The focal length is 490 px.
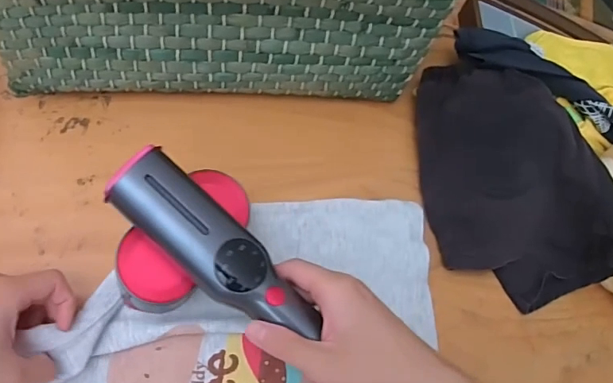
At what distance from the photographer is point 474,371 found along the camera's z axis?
0.395 m

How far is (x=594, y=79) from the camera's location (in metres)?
0.557

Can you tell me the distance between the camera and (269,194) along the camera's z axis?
42.4 centimetres

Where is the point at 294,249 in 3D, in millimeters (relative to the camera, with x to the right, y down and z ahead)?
(-10, 49, 413)

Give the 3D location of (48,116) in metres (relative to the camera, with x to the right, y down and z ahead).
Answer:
(-0.243, -0.080, 0.420)

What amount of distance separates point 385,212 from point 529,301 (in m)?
0.171

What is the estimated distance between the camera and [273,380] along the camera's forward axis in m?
0.357

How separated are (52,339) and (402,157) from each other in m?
0.359

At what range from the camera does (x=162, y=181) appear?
1.030ft

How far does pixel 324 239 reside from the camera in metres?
0.419

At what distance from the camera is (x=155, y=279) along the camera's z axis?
1.082ft

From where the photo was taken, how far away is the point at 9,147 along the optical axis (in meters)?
0.398

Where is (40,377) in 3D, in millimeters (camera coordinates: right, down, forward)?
(-183, 125, 282)

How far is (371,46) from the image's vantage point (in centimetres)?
41.1

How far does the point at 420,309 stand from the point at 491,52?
0.290 meters
